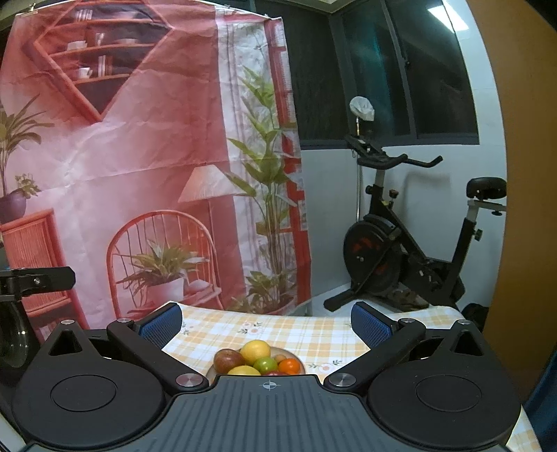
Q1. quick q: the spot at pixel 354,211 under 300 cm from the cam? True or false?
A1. True.

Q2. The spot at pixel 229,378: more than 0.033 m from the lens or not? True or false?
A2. True.

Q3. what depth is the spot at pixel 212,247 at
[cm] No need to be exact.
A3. 96 cm.

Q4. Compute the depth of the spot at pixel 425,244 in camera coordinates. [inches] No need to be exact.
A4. 54 in.

